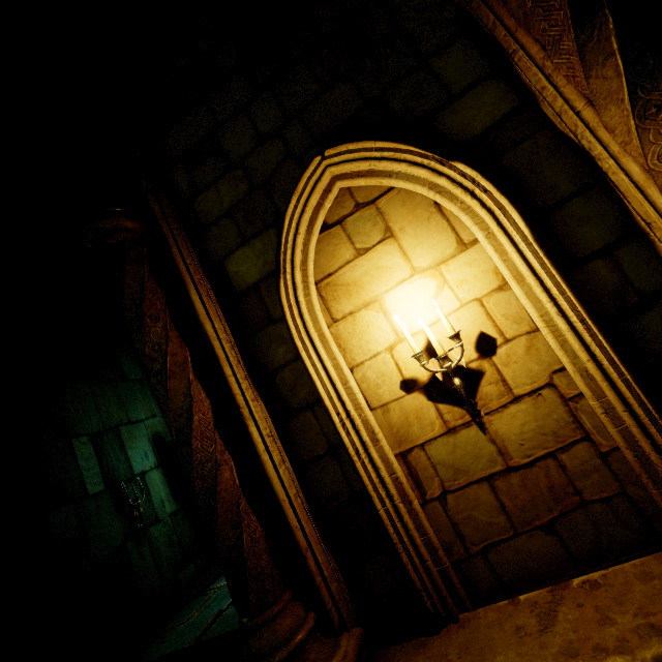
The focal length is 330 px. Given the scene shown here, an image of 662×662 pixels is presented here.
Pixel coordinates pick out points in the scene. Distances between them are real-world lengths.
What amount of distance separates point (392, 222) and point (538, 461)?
237 cm

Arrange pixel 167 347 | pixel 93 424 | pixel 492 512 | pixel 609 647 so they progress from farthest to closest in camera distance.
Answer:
pixel 93 424, pixel 167 347, pixel 492 512, pixel 609 647

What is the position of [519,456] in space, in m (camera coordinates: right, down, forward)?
(1.52, 1.01, 2.66)

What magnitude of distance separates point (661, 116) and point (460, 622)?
3.72 meters

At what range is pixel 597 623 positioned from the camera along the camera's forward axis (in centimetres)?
201

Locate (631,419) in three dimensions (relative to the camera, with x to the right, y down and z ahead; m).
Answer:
(2.07, 0.61, 2.29)

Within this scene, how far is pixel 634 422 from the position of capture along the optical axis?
2279 millimetres

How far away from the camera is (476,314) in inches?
111

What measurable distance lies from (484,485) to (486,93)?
10.6ft

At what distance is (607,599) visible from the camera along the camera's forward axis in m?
2.12

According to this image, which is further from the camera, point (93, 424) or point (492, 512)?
point (93, 424)

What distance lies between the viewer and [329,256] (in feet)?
10.8

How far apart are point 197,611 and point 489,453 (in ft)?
20.1

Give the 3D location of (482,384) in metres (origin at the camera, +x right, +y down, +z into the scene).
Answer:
(1.28, 0.45, 2.79)

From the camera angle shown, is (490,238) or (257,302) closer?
(490,238)

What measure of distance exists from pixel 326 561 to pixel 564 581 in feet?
6.05

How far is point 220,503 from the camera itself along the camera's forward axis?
2.78 meters

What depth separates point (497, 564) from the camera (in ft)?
8.75

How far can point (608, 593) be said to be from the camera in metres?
2.15

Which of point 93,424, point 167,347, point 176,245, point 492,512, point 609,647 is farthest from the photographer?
point 93,424

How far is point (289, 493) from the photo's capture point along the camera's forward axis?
294 centimetres

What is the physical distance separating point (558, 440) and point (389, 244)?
2133mm

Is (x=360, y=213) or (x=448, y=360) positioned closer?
(x=448, y=360)
